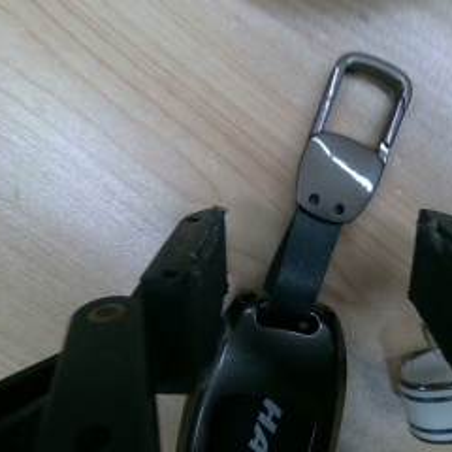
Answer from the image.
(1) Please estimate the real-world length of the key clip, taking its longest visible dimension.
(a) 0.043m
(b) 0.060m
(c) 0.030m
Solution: (a) 0.043m
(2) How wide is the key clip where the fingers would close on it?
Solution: 0.021m
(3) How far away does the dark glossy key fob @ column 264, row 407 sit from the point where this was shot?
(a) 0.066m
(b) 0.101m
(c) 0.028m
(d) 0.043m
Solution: (b) 0.101m
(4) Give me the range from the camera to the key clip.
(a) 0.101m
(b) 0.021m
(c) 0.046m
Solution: (a) 0.101m
